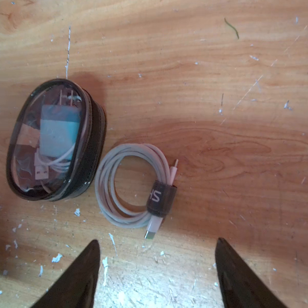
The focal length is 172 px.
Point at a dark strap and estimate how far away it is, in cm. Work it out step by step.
Location: (159, 196)
Edges: (149, 196), (172, 203)
Apparent span = √((172 - 149)² + (203 - 196)²) = 24 px
Actual span ≈ 1.9 cm
Distance from the camera = focal length × actual span / apparent span = 172 × 1.9 / 24 = 13.6 cm
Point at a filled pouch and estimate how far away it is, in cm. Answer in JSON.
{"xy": [56, 138], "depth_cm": 15.8}
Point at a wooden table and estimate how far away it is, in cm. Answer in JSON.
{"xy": [290, 133], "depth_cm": 13.9}
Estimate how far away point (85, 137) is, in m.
0.153
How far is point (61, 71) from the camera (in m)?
0.213
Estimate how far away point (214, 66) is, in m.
0.165
